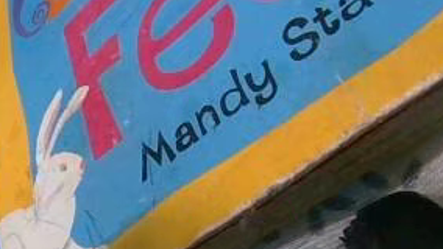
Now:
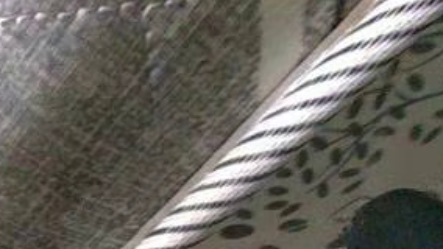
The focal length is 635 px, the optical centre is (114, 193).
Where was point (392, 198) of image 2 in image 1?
on the gripper
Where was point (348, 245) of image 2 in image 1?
on the gripper
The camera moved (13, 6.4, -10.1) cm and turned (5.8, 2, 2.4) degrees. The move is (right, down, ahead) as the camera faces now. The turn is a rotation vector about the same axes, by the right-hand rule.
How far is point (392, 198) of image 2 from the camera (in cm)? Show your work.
In image 1: it moves with the camera, so can't triangulate
Depth ≈ 9.4 cm
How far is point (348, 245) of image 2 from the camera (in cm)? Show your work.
In image 1: it moves with the camera, so can't triangulate
Depth ≈ 10.6 cm
